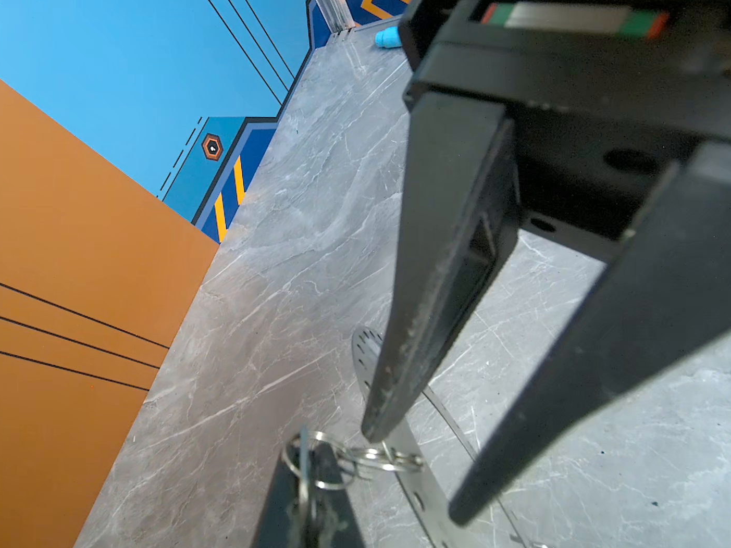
Question: The point at (172, 457) or the point at (699, 378): which one is nearer the camera?
Answer: point at (699, 378)

Question: Measure how far the point at (699, 378) and the point at (367, 84) are from each other. I need it in inches.
Answer: 23.6

Question: Out of the point at (133, 374) and the point at (531, 433), which one is the farther away?
Answer: point at (133, 374)

